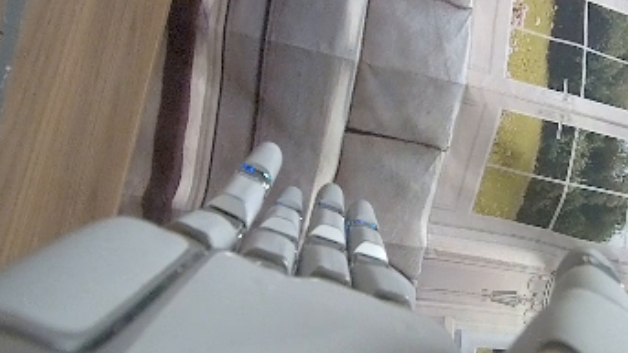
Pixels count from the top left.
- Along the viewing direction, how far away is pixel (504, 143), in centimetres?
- 54.6 cm
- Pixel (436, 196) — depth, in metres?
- 0.587 m
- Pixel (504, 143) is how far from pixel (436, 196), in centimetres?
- 12.3 cm
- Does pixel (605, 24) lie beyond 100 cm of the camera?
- no
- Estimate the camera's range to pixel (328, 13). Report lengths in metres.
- 0.541 m
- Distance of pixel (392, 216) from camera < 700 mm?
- yes
